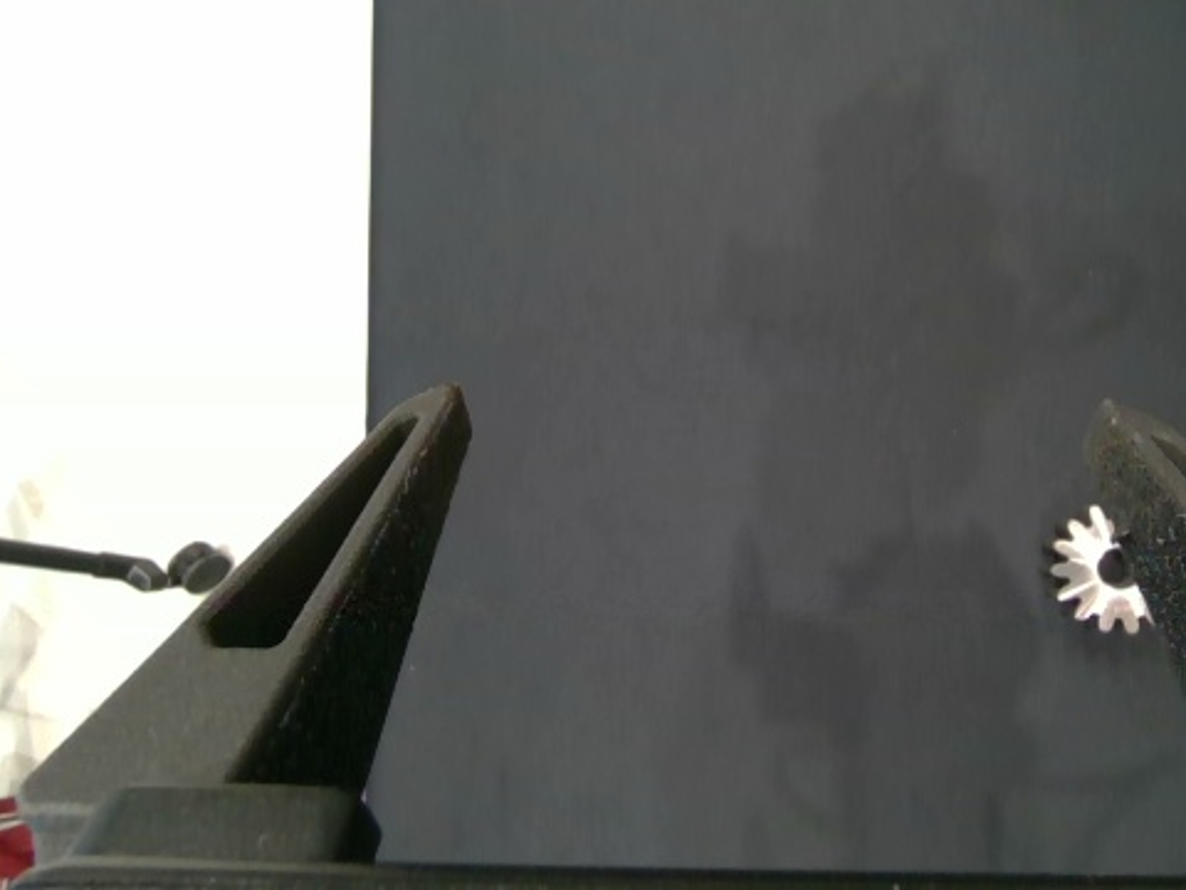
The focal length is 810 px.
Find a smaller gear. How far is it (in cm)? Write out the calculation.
Position in the image: (1093, 567)
Edge pixels: (1069, 523), (1113, 626)
Size in the image = sqrt((1113 - 1069)^2 + (626 - 523)^2) = 112 px
Physical size ≈ 4.3 cm
Distance from the camera = focal length * physical size / size in the image = 810 * 4.3 / 112 = 31.1 cm
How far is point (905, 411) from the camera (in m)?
0.37
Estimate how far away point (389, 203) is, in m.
0.45
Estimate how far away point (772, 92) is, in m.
0.40
